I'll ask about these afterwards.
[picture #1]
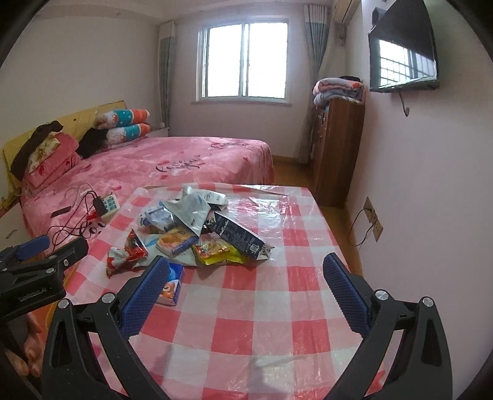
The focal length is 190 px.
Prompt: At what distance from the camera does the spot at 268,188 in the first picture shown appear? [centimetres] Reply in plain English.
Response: Roughly 60 cm from the viewpoint.

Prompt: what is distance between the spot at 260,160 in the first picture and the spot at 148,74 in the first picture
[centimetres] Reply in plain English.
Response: roughly 258 cm

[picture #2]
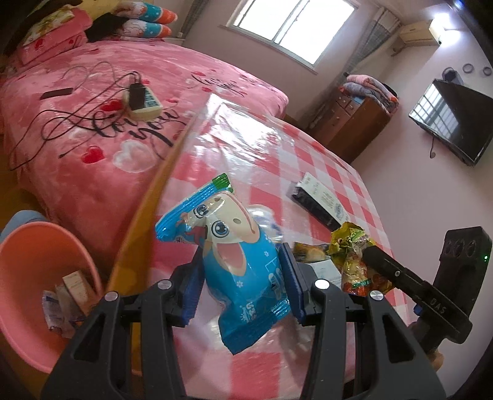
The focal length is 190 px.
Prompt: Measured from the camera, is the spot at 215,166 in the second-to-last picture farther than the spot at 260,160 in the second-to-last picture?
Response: no

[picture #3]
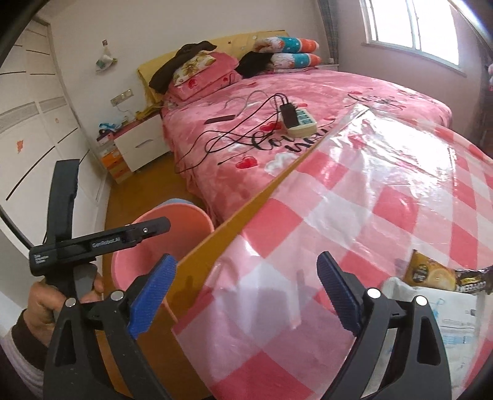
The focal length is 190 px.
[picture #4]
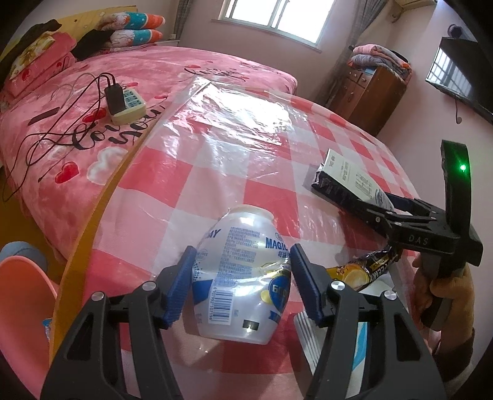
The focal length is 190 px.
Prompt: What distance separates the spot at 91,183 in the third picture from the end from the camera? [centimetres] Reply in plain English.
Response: It's about 25 cm away.

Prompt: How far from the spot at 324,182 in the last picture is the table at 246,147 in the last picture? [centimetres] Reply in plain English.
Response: I get 10 cm.

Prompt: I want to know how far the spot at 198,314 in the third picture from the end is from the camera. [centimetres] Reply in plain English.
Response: I'd say 14 cm.

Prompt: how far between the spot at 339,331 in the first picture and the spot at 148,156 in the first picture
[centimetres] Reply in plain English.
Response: I get 150 cm.

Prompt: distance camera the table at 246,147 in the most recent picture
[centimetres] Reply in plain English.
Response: I'd estimate 22 cm.

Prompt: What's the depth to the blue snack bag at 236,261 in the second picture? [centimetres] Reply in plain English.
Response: Close to 9 cm.

